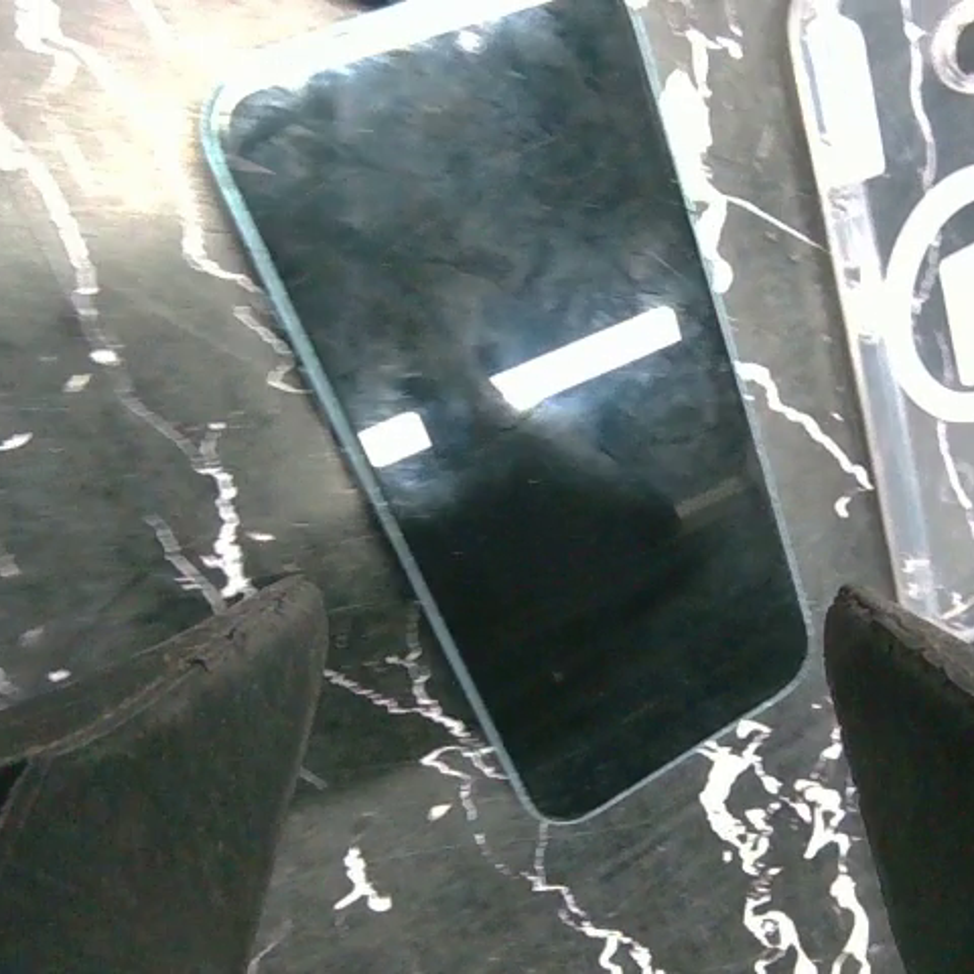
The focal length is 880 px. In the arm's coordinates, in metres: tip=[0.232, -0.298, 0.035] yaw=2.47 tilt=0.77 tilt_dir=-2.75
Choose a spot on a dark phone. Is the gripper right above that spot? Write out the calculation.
Dark phone: pixel (441, 161)
Going straight down, the gripper lands at: (528, 569)
Gap right in the image ≈ -0.014 m
Gap up in the image ≈ 0.073 m
Image right, in the arm's axes = (cos(yaw), sin(yaw)) = (cos(2.47), sin(2.47)) = (-0.783, 0.622)
Image up, in the arm's axes = (-sin(yaw), cos(yaw)) = (-0.622, -0.783)
Move = gap right × image right + gap up × image up = -0.014 × (-0.783, 0.622) + 0.073 × (-0.622, -0.783) = (-0.034, -0.066) m
New position = tip + move = (0.232, -0.298) + (-0.034, -0.066) = (0.198, -0.364) m
Length of the move = √((-0.034)² + (-0.066)²) = 0.074 m
Lined up (within 0.02 m)? 0.074 ≥ 0.02, so no
